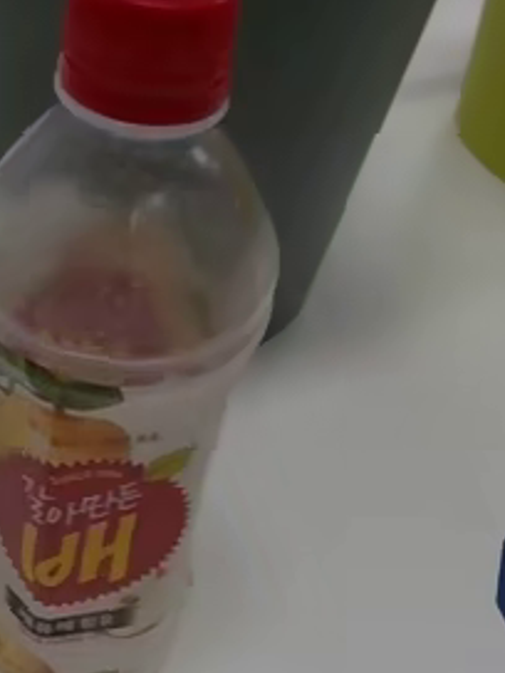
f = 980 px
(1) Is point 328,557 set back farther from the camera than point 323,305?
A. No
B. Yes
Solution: A
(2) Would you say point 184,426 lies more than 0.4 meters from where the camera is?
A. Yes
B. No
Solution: B
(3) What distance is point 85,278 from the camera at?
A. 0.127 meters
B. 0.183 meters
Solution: B
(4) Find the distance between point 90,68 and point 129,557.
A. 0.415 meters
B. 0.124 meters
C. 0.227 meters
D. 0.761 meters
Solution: B
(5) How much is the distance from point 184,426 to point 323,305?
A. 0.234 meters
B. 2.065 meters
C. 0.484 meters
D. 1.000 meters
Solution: A
